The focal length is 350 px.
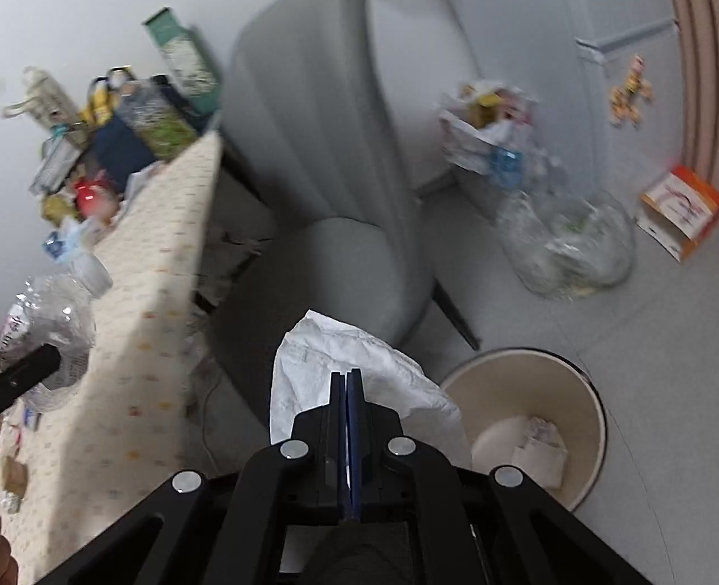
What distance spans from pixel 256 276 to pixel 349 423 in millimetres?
694

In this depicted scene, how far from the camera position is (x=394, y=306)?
0.52 m

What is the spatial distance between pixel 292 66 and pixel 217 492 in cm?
62.9

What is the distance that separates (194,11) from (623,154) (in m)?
1.20

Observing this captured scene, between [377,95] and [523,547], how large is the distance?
1.309 ft

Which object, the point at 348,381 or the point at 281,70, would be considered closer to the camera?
the point at 348,381

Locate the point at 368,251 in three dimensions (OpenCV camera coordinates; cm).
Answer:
(1.6, -7.4, 62.0)

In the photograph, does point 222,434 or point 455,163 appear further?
point 222,434

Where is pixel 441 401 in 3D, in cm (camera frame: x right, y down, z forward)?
(3.5, 4.6, 14.0)

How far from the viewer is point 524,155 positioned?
2.520ft

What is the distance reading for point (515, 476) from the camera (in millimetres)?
66

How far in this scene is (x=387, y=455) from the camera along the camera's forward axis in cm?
7.7

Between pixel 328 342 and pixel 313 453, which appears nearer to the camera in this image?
pixel 313 453

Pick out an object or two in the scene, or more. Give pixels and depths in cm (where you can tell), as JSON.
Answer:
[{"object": "round beige trash bin", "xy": [554, 400], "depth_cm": 44.9}, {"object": "clear plastic bag", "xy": [566, 241]}, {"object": "crumpled white tissue", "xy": [319, 349], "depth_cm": 15.8}]

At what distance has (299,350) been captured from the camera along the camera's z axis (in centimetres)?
15.8

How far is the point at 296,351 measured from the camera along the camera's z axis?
0.516 feet

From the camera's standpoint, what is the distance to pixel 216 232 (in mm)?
1176

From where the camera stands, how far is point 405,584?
0.23m
